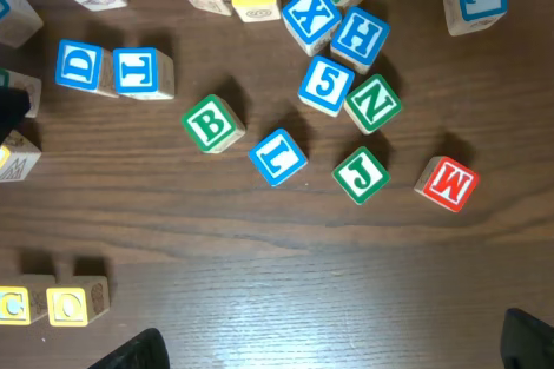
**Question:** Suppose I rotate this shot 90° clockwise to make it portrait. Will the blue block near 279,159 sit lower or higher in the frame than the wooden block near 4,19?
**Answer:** lower

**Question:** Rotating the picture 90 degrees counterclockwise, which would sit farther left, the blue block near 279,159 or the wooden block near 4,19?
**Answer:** the wooden block

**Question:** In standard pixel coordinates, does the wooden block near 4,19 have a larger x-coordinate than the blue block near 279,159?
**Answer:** no

